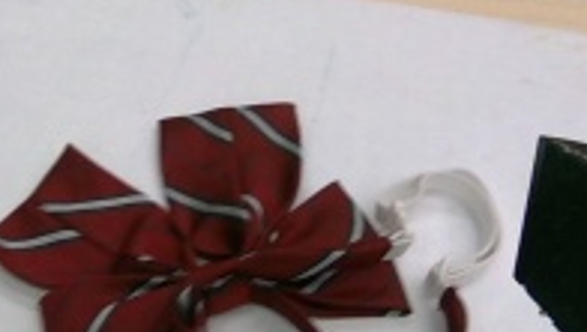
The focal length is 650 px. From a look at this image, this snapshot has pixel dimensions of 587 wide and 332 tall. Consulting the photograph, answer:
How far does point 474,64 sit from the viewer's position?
0.337m

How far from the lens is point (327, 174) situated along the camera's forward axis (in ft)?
0.921

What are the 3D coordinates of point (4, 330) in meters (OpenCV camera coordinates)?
(-0.101, 0.059, 0.218)

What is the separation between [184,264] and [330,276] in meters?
0.052

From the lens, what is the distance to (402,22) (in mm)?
358

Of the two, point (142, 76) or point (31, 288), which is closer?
point (31, 288)

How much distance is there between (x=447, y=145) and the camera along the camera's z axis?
11.75 inches

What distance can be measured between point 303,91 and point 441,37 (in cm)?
8.5

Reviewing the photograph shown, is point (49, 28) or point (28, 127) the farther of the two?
point (49, 28)

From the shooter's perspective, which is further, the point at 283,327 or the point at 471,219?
the point at 471,219

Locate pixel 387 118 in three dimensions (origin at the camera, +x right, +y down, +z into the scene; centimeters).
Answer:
(4.1, -2.2, 30.7)

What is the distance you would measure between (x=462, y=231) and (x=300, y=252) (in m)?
0.076

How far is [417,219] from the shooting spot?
269mm

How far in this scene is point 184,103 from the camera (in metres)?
0.304

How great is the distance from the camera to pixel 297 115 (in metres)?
0.304

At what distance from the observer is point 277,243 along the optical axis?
0.773ft

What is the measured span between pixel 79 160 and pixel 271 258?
96 mm
